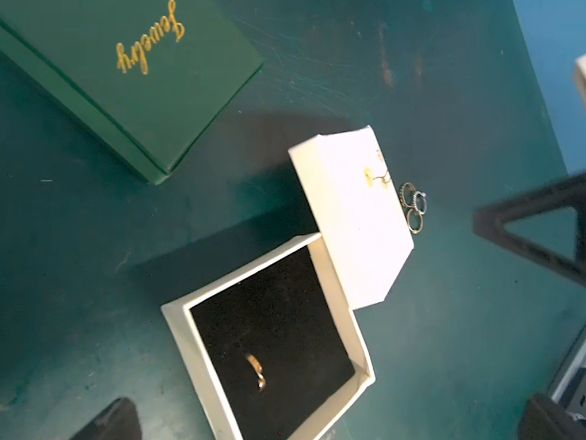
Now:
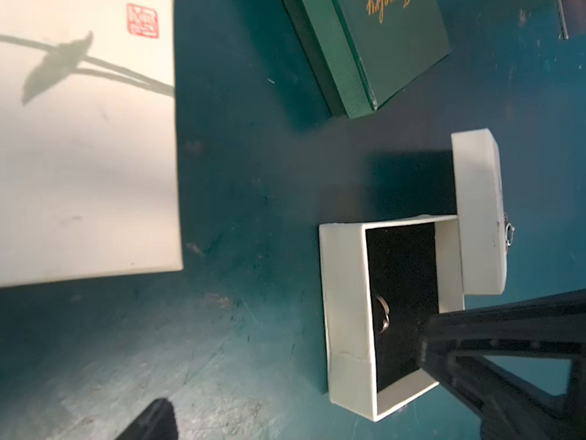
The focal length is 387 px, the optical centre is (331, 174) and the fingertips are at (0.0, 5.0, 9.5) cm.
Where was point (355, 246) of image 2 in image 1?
[190, 326]
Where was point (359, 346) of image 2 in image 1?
[225, 426]
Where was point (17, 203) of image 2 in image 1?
out of view
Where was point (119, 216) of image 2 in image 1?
out of view
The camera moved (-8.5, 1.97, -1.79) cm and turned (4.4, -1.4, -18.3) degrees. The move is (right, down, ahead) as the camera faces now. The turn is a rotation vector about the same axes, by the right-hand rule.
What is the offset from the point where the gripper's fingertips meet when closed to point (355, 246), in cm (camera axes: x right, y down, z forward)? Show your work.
Same point in image 1: (190, 326)
Lens distortion: small
Without the rotation = (190, 326) rotated by (-4.4, 1.4, 18.3) degrees = (151, 307)
Shift in x = 151 - 355 = -204 px
Pixels from centre = 151 - 331 = -180 px
Depth = (focal length * move right - pixels from centre * move ahead) / shift = (387 * (-8.5) - (-180) * (-1.79)) / (-204) = (-3289.5 - 322.2) / (-204) = -3611.7 / (-204) = 17.7 cm
Right of the camera: about 1.1 cm
Down from the camera: about 3.1 cm
From the fingertips = (right, down, depth) - fingertips = (1.1, 3.1, 17.7) - (0.0, 5.0, 9.5) = (1.1, -1.9, 8.2) cm
Is that point where the fingertips would close? no
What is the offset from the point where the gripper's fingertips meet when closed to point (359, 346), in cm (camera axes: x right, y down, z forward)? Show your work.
Same point in image 1: (225, 426)
Lens distortion: small
Without the rotation = (225, 426) rotated by (-4.4, 1.4, 18.3) degrees = (148, 420)
Shift in x = 148 - 359 = -211 px
Pixels from centre = 148 - 331 = -183 px
Depth = (focal length * move right - pixels from centre * move ahead) / shift = (387 * (-8.5) - (-183) * (-1.79)) / (-211) = (-3289.5 - 327.57) / (-211) = -3617.07 / (-211) = 17.1 cm
Right of the camera: about 1.2 cm
Down from the camera: about 7.1 cm
From the fingertips = (right, down, depth) - fingertips = (1.2, 7.1, 17.1) - (0.0, 5.0, 9.5) = (1.2, 2.1, 7.6) cm
Is that point where the fingertips would close? no
